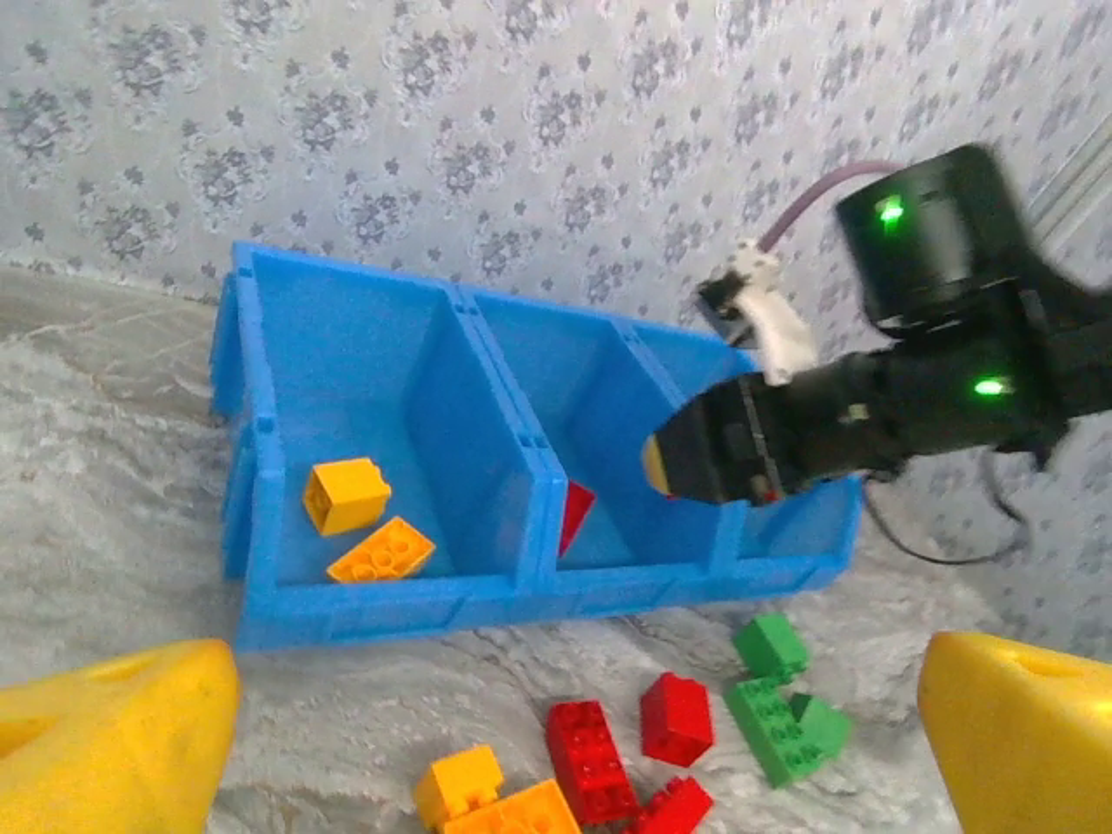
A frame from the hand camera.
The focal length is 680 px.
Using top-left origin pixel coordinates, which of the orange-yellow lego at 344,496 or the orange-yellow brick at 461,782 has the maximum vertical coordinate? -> the orange-yellow brick
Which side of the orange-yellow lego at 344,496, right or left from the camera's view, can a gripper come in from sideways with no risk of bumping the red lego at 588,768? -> left
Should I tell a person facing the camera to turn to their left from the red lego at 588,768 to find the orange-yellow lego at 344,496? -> no
